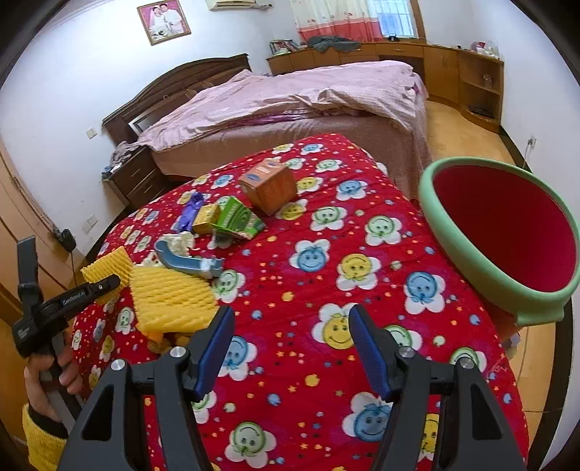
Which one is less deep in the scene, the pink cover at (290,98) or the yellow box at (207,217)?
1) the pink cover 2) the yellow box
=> 2
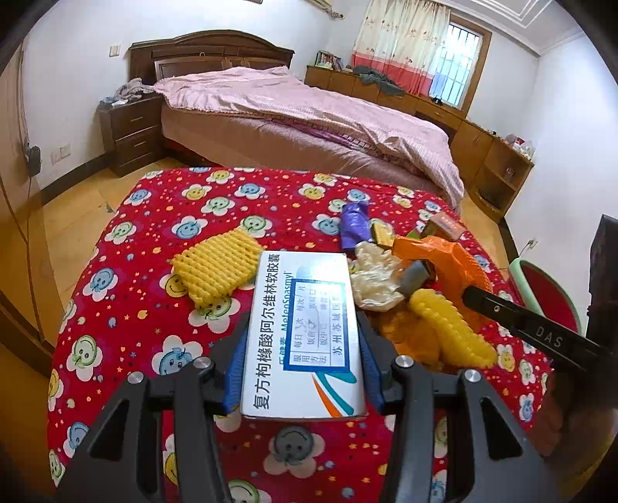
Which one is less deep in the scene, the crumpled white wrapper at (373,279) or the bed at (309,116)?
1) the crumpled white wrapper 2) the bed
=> 1
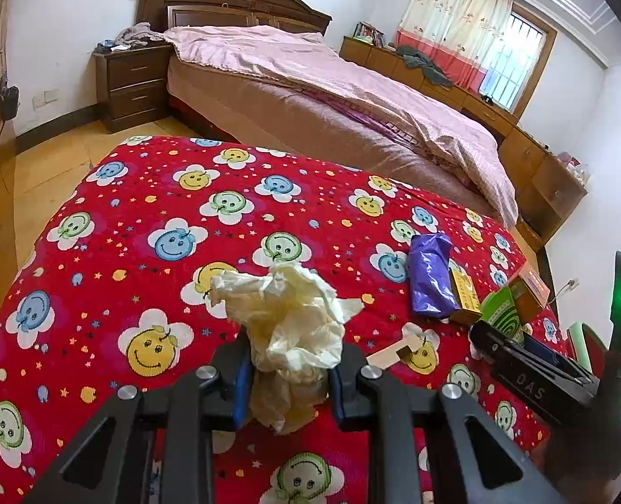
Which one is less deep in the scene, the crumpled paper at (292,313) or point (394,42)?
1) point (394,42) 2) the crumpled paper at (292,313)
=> 2
